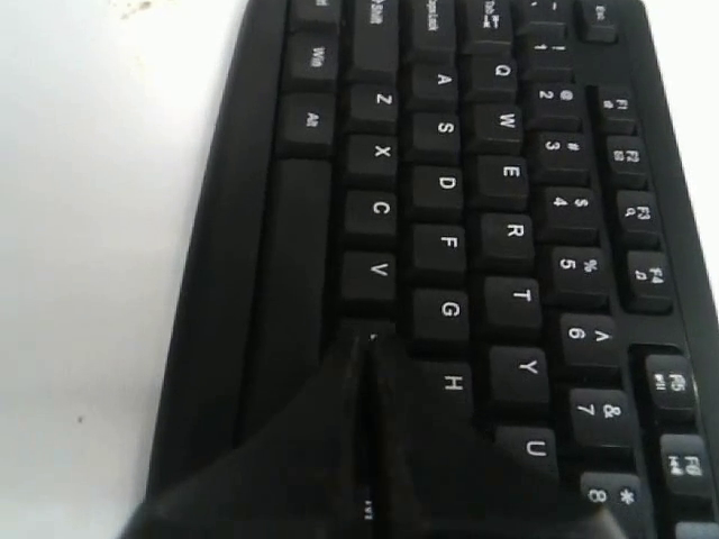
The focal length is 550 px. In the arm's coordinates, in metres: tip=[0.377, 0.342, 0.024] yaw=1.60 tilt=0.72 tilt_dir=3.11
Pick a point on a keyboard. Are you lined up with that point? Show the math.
Keyboard: at (447, 174)
Going straight down, the gripper lands at: (360, 407)
Error right in the picture ≈ 0.026 m
Error up in the picture ≈ 0.066 m
Picture right, in the arm's axes = (cos(yaw), sin(yaw)) = (cos(1.60), sin(1.60)) = (-0.029, 1.000)
Picture up, in the arm's axes = (-sin(yaw), cos(yaw)) = (-1.000, -0.029)
Move = error right · picture right + error up · picture up = 0.026 · (-0.029, 1.000) + 0.066 · (-1.000, -0.029) = (-0.067, 0.024) m
New position = tip + move = (0.377, 0.342) + (-0.067, 0.024) = (0.310, 0.366) m
Distance to move = √((-0.067)² + 0.024²) = 0.071 m
Lined up (within 0.02 m)? 0.071 ≥ 0.02, so no
